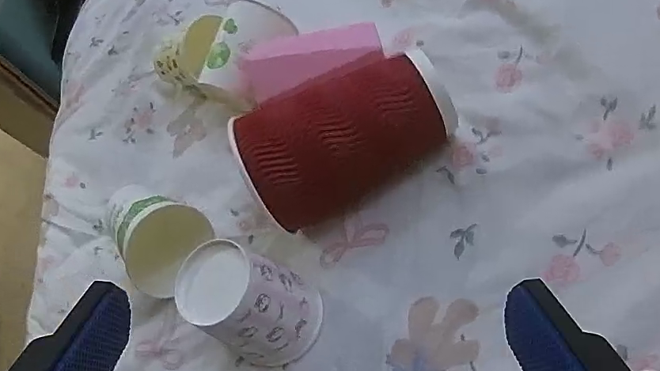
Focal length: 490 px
Question: Pushing a blind up over this picture from the bottom, which disappears first: the dark red ribbed cup at (325, 143) or the patterned paper cup at (259, 308)? Return JSON.
Answer: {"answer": "the patterned paper cup"}

Question: Which is safer from a crop that removes the bottom part of the photo, the dark red ribbed cup at (325, 143) or the patterned paper cup at (259, 308)? Return JSON.
Answer: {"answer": "the dark red ribbed cup"}

